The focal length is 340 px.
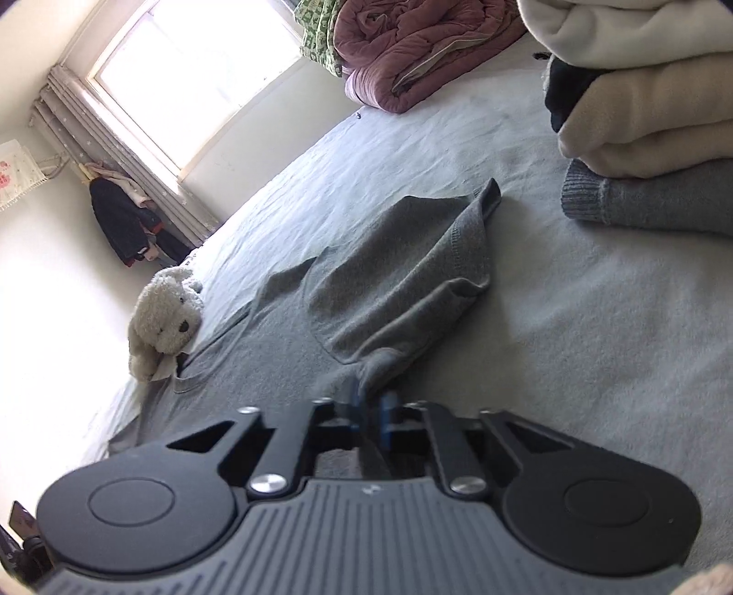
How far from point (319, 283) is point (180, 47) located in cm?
279.6

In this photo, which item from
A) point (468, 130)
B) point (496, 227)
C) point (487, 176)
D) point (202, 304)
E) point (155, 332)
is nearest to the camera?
point (496, 227)

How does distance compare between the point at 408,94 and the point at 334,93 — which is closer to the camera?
the point at 408,94

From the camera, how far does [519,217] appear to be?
0.633 ft

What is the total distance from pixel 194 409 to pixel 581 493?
357 millimetres

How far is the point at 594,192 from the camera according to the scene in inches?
5.25

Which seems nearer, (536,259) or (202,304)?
(536,259)

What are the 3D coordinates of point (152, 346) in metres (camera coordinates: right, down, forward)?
(-0.422, 0.084, 0.563)

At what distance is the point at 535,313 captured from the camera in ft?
0.471

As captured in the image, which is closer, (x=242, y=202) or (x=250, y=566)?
(x=250, y=566)

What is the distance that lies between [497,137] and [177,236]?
2.720 m

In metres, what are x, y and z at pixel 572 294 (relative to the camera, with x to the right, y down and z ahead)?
(0.093, -0.004, 0.135)

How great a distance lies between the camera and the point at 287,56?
1944 mm

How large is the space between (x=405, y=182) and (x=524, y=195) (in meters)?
0.165

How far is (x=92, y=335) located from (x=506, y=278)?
8.009 feet

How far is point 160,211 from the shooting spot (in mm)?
2222

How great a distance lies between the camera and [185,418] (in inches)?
12.39

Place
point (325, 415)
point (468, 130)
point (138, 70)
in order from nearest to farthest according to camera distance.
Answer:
1. point (325, 415)
2. point (468, 130)
3. point (138, 70)

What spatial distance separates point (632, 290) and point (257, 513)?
0.153 m

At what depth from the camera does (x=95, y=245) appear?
1.954m

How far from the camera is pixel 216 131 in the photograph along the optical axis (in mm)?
2105

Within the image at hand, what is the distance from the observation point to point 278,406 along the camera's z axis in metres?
0.218

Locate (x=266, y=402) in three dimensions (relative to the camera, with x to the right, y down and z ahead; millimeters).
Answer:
(-75, 72, 234)
